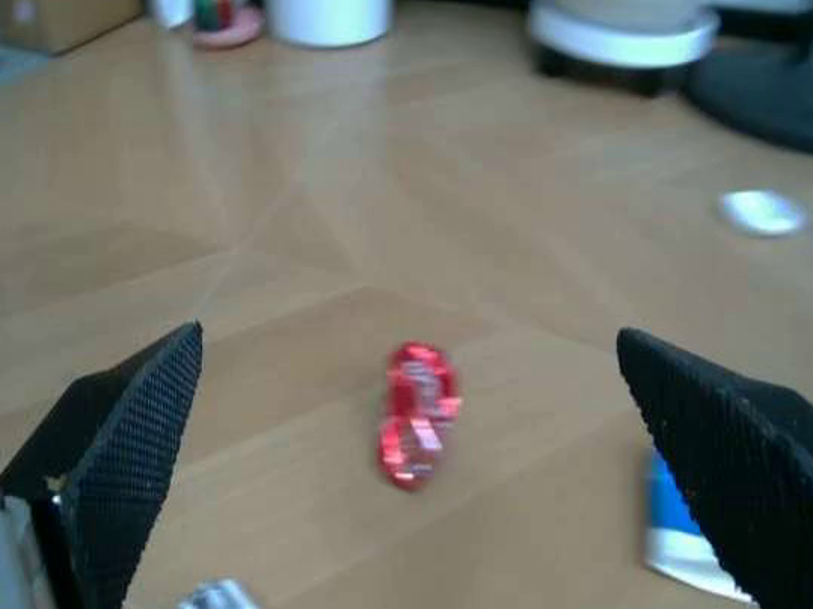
the can width (real) ... 0.070 metres.
the can range from camera ... 0.472 metres.
